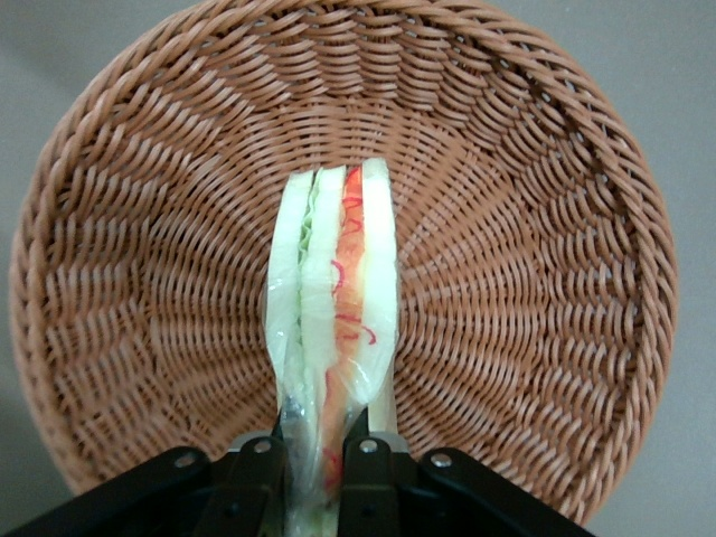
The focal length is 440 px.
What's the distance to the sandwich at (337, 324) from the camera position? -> Roughly 0.141 m from the viewpoint.
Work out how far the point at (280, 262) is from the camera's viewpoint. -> Depth: 0.156 m.
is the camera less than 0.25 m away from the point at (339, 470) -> Yes
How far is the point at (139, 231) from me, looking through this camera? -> Its depth is about 0.223 m.
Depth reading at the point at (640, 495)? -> 0.257 m or so.
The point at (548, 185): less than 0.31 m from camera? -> Yes
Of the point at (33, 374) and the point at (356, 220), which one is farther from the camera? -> I'd go with the point at (33, 374).
